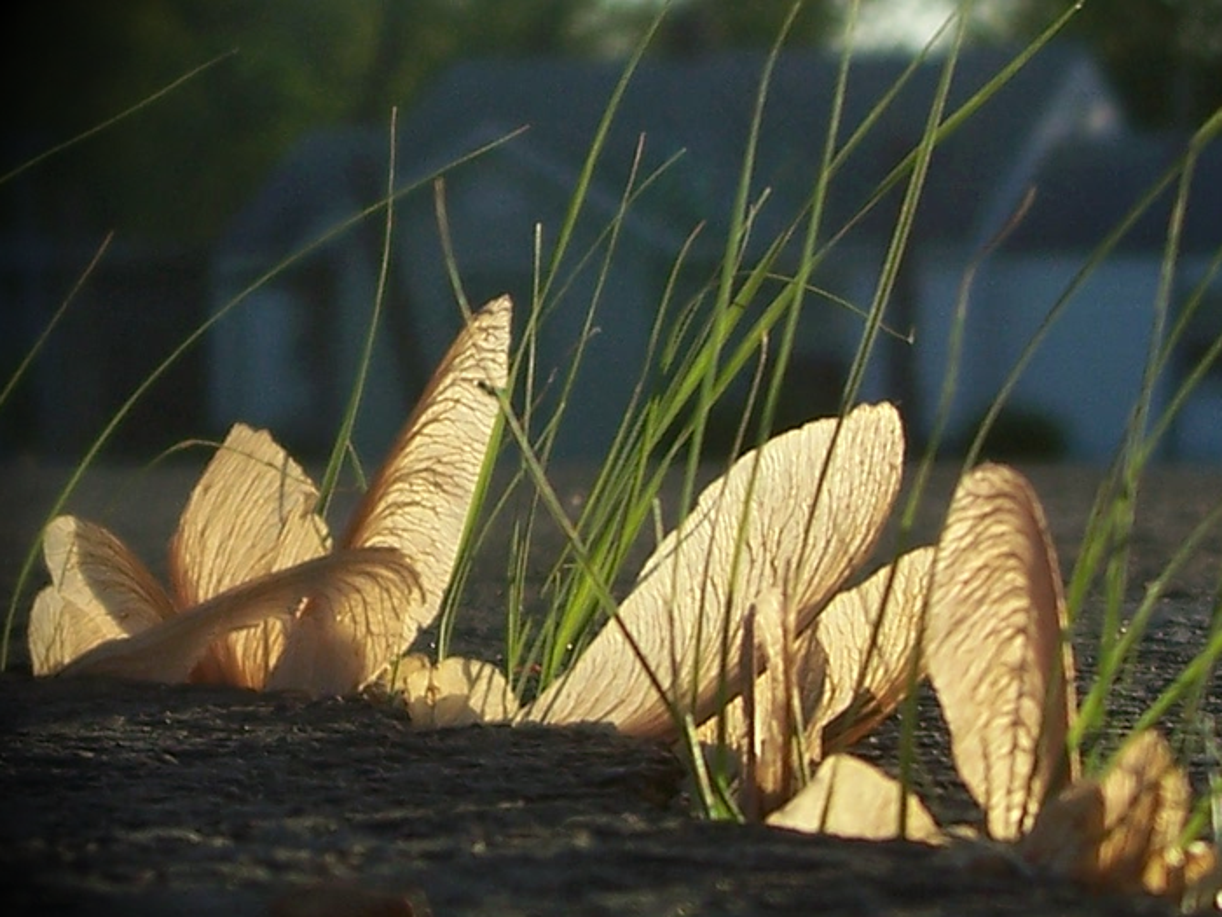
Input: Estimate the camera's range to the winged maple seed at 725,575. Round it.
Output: 0.24 m
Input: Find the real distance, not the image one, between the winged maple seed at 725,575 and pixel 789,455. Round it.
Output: 0.01 m
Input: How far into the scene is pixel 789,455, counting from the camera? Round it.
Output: 0.25 m
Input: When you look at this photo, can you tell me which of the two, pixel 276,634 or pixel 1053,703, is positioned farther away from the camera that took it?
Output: pixel 276,634
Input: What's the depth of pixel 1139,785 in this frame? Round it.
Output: 0.21 m
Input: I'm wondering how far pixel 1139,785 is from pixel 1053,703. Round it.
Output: 0.01 m
